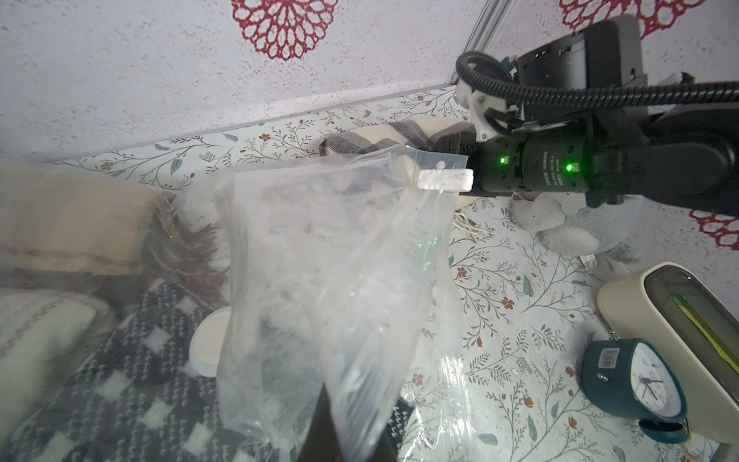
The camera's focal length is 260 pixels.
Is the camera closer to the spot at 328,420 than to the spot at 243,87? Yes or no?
yes
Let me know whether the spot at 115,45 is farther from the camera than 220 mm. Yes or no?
yes
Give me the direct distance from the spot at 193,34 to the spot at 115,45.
about 94 mm
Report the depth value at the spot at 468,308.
about 351 mm
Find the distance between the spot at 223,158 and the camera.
about 415 mm
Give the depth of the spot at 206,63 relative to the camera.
about 395 mm
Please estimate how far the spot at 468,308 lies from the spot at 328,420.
about 332 mm
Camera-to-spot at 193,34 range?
about 363 mm
